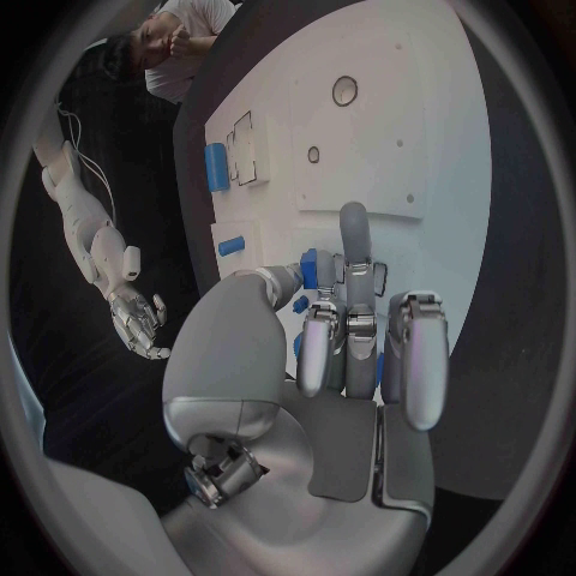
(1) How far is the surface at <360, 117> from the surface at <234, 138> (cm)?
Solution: It comes to 15.0 centimeters.
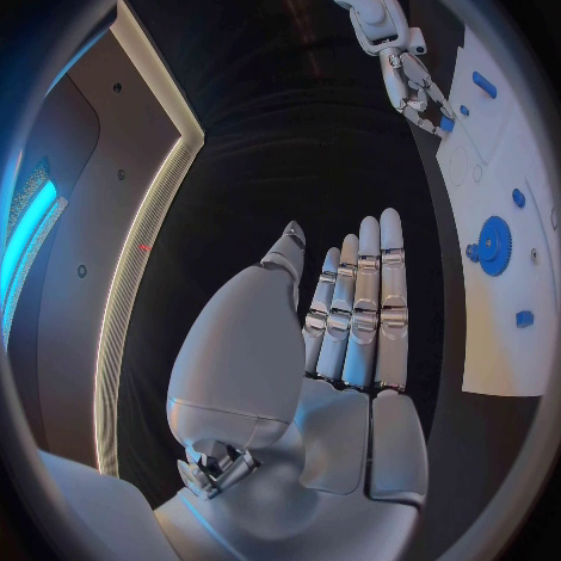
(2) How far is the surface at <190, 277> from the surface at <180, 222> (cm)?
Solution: It comes to 43.7 centimeters.
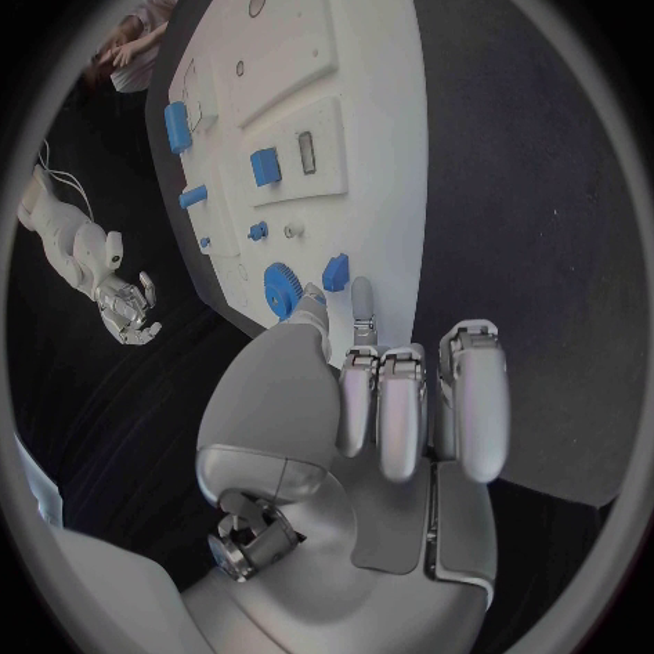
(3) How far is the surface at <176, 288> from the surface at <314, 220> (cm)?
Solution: It comes to 109.3 centimeters.
